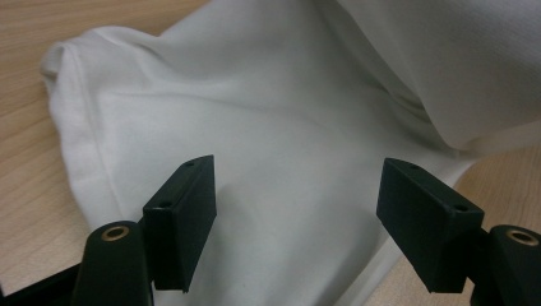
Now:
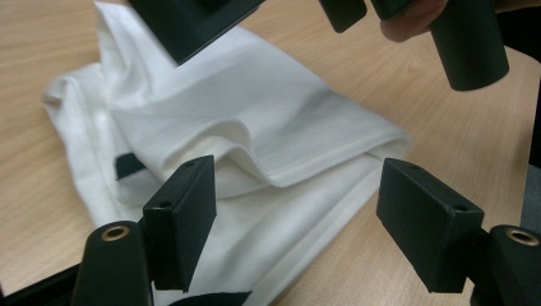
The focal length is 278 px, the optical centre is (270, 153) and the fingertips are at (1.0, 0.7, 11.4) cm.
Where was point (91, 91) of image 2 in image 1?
[95, 63]
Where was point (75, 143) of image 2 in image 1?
[71, 131]
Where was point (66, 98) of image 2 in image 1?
[63, 72]
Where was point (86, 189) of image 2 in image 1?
[82, 188]
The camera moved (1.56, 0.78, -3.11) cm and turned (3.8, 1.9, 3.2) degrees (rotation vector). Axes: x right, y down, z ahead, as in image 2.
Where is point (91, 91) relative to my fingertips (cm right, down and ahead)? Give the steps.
In image 1: (95, 63)
Lens distortion: small
Corrected for the turn = (95, 63) rotated by (-3.8, -1.9, -3.2) degrees = (81, 91)
Disparity in x = 81 - 91 = -10 px
Pixels from centre = 81 - 270 = -189 px
Depth = (focal length * move right - pixels from centre * move ahead) / disparity = (278 * 1.56 - (-189) * (-3.11)) / (-10) = (433.68 - 587.79) / (-10) = -154.11 / (-10) = 15.4 cm
Right of the camera = (x - centre x) * depth / focal length = (91 - 270) * 15.4 / 278 = -9.9 cm
Down from the camera = (y - centre y) * depth / focal length = (91 - 153) * 15.4 / 278 = -3.4 cm
Offset = (right, down, depth) - fingertips = (-9.9, -3.4, 15.4) - (1.0, 0.7, 11.4) = (-10.9, -4.1, 4.0) cm
Would closing now pinch that exact spot? no
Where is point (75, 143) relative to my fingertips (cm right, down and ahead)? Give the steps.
In image 1: (71, 131)
Lens distortion: small
Corrected for the turn = (71, 131) rotated by (-3.8, -1.9, -3.2) degrees = (57, 161)
Disparity in x = 57 - 75 = -18 px
Pixels from centre = 57 - 270 = -213 px
Depth = (focal length * move right - pixels from centre * move ahead) / disparity = (278 * 1.56 - (-213) * (-3.11)) / (-18) = (433.68 - 662.43) / (-18) = -228.75 / (-18) = 12.7 cm
Right of the camera = (x - centre x) * depth / focal length = (75 - 270) * 12.7 / 278 = -8.9 cm
Down from the camera = (y - centre y) * depth / focal length = (143 - 153) * 12.7 / 278 = -0.5 cm
Offset = (right, down, depth) - fingertips = (-8.9, -0.5, 12.7) - (1.0, 0.7, 11.4) = (-9.9, -1.2, 1.3) cm
Would closing now pinch that exact spot? no
